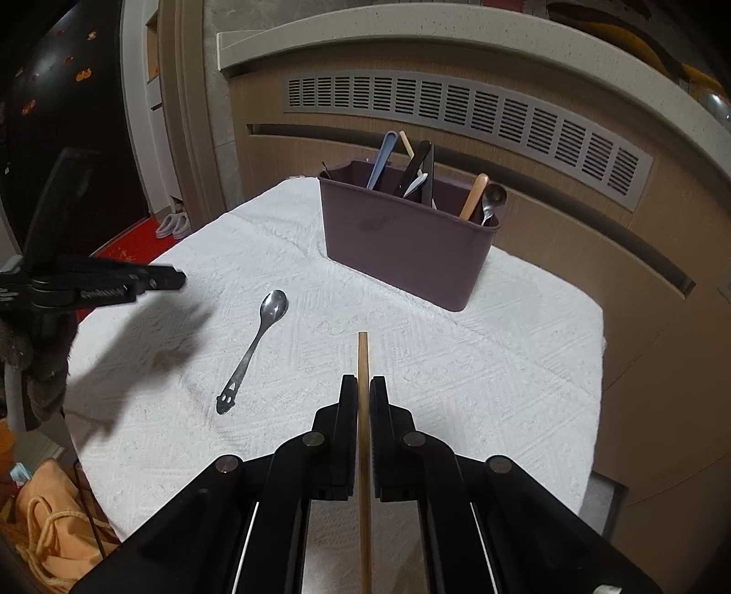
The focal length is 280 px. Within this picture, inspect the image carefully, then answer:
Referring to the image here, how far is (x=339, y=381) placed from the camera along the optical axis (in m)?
0.228

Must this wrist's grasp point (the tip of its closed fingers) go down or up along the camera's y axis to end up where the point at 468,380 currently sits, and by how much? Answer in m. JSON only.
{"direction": "down", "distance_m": 0.026}

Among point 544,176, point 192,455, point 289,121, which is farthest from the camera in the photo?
point 289,121

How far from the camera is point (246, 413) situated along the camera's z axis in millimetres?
203

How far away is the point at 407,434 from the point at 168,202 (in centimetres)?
213.6

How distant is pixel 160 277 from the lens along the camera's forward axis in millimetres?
182

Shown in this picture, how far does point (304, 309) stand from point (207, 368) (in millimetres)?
114

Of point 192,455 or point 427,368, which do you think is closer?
point 192,455

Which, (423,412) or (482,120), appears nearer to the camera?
(423,412)

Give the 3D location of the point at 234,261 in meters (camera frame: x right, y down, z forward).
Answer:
(-0.168, -0.063, 0.335)

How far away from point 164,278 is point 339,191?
0.598ft

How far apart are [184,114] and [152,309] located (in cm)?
47.1

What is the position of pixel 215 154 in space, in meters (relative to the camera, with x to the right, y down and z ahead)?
(-0.356, -0.375, 0.534)

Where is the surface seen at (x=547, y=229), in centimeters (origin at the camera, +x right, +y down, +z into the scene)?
(24.3, -10.7, 30.5)

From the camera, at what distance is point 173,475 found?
0.511 ft

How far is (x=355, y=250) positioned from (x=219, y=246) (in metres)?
0.203

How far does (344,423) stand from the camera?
83mm

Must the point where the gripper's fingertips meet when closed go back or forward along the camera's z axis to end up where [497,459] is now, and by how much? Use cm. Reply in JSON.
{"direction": "back", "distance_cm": 6.9}

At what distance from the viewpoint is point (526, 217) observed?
0.316 metres

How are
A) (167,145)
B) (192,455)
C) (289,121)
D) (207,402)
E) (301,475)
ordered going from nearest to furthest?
1. (301,475)
2. (192,455)
3. (207,402)
4. (289,121)
5. (167,145)

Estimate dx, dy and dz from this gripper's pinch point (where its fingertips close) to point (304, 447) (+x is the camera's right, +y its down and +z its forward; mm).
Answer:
(-17, 1, -60)

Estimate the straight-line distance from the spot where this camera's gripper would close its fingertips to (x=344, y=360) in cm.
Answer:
11.4

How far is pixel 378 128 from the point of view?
360 mm

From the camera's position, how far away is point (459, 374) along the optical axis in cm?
23.4

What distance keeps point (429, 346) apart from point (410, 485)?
19.9 centimetres

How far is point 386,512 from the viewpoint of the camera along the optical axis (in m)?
0.156

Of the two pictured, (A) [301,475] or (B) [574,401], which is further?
(B) [574,401]
